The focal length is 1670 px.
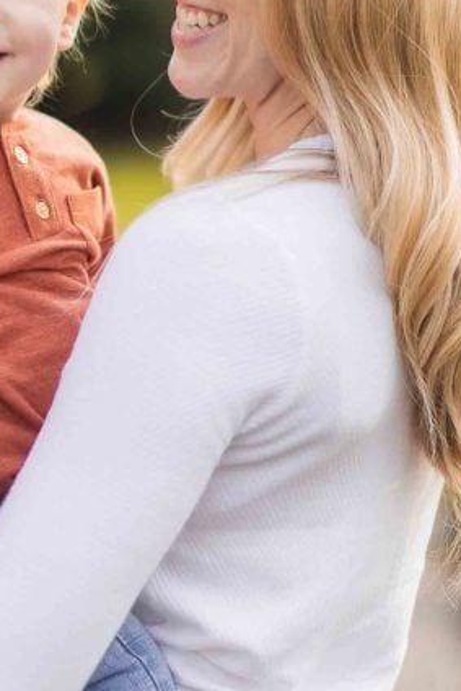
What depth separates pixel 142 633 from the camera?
1.49 metres

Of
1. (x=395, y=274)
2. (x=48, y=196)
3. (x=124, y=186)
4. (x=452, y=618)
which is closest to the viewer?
(x=395, y=274)

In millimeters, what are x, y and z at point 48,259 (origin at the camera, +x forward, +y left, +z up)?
(1689, 185, 87)

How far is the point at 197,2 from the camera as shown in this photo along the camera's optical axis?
1.59 metres

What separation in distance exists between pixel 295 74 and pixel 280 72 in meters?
0.06

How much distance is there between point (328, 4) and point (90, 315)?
366 mm

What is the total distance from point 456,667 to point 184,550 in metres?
3.90

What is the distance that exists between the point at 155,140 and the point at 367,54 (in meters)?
15.9

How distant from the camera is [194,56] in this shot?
163 cm

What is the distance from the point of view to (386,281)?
4.85 ft

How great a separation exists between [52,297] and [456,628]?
4.16 metres

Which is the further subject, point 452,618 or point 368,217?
point 452,618

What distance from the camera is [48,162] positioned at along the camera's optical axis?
179cm

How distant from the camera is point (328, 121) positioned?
1.52 metres

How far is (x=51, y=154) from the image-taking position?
1804 millimetres

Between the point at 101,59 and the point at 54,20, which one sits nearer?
the point at 54,20

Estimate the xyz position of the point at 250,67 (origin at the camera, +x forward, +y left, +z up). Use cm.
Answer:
(161, -2, 27)

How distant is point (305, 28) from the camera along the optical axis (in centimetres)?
151

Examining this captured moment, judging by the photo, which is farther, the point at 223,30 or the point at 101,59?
the point at 101,59

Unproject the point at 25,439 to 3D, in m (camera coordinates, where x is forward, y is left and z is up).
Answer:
(1.60, 0.20, -0.09)

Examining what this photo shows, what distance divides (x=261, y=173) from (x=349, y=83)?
126 millimetres

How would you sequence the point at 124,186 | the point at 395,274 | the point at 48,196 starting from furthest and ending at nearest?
the point at 124,186 > the point at 48,196 > the point at 395,274

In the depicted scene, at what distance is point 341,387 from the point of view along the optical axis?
4.67ft
